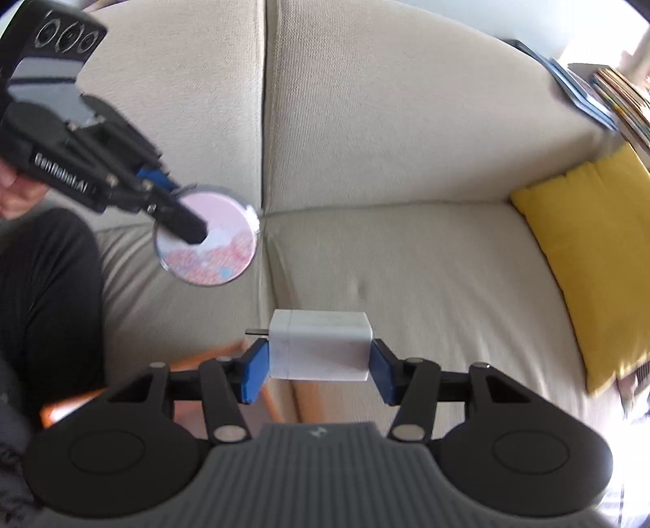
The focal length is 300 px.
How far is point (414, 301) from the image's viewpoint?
383mm

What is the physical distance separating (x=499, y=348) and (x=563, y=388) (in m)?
0.176

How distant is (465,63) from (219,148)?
1.231 ft

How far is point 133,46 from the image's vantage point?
21.5 cm

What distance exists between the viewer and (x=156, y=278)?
34.6cm

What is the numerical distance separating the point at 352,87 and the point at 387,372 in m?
0.358

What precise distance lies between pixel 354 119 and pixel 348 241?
17.0 centimetres

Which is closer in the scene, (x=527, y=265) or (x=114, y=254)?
(x=114, y=254)

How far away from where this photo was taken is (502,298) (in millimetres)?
408

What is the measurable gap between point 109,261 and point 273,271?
23.5 centimetres

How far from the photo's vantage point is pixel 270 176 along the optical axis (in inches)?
16.14

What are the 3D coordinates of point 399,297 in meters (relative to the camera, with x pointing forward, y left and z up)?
(0.383, -0.102, -0.029)

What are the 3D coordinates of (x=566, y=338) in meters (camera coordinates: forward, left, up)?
(0.399, -0.441, -0.115)

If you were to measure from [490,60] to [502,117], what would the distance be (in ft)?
0.336

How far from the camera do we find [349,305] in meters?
0.366

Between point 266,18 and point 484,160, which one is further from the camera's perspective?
point 484,160

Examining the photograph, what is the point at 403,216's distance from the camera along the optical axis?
46.5 centimetres

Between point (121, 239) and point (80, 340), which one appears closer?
point (80, 340)

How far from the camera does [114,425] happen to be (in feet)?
0.161

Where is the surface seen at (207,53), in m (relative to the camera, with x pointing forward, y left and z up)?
(0.259, 0.129, 0.252)

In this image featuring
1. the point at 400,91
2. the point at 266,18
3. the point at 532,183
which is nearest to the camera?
the point at 266,18

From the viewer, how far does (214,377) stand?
0.267ft

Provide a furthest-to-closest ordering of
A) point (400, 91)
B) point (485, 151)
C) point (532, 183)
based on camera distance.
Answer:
point (532, 183), point (485, 151), point (400, 91)
